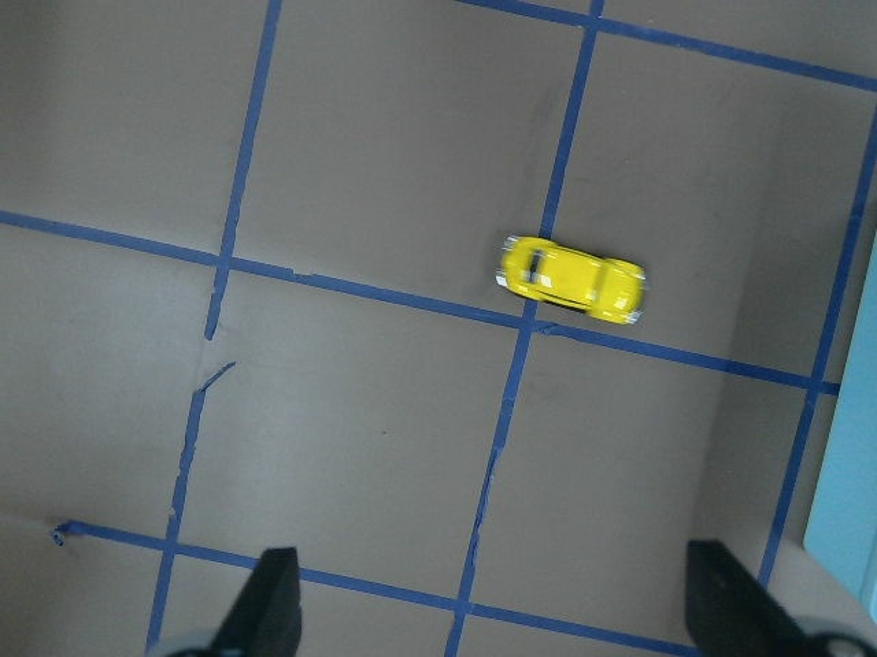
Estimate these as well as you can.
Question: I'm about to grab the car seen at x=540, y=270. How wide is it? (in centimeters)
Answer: The car seen at x=540, y=270: about 4.2 cm.

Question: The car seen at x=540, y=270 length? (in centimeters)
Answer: I make the car seen at x=540, y=270 about 11.3 cm.

